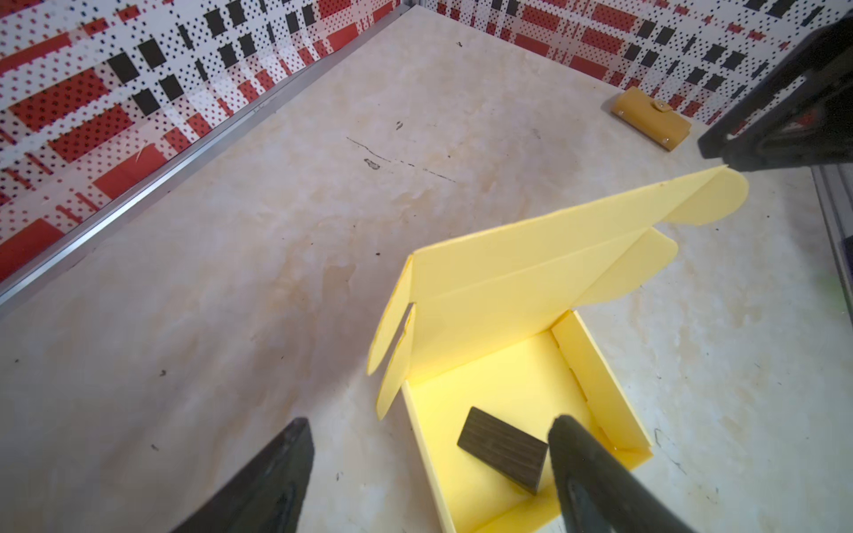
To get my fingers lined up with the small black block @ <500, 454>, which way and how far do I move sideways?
right 5.1 cm
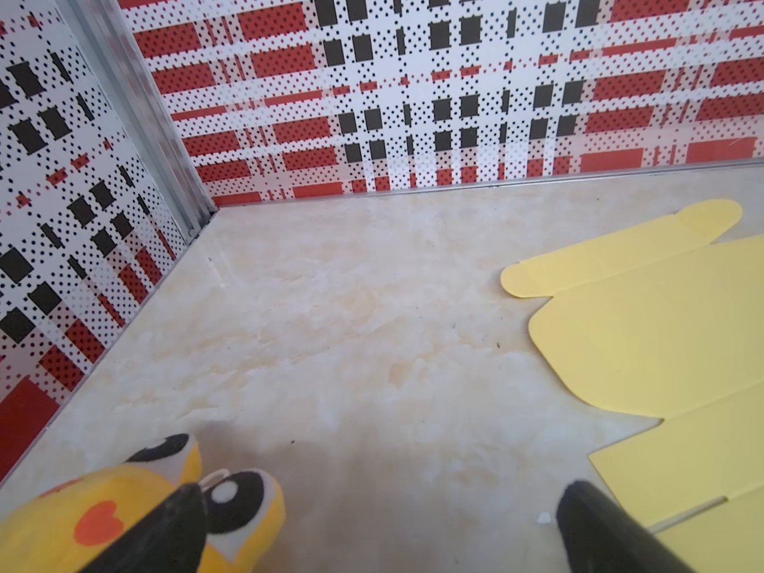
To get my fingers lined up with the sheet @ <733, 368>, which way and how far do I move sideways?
right 20.9 cm
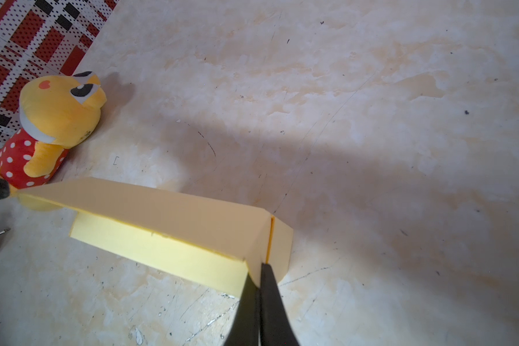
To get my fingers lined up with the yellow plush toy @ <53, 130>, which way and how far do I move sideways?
left 27.9 cm
